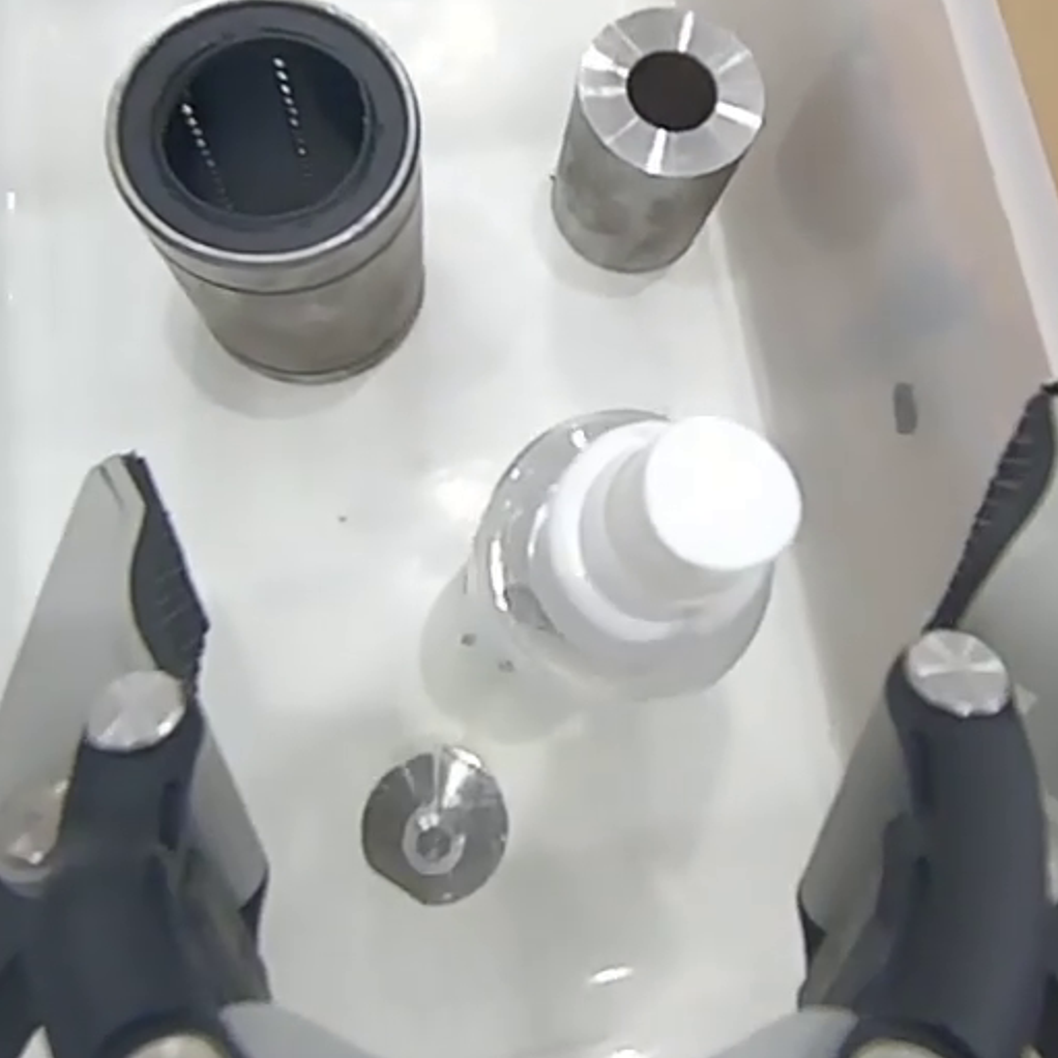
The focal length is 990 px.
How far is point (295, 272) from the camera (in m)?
0.163
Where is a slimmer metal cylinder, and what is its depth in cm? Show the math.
Location: (667, 106)
Opposite edges: (574, 96), (725, 186)
Apparent span = √((725 − 574)² + (186 − 96)²) = 176 px
Real span ≈ 3.5 cm
Depth = focal length × real span ÷ apparent span = 990 × 3.5 ÷ 176 = 19.7 cm
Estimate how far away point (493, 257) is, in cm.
23.7
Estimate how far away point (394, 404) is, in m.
0.226
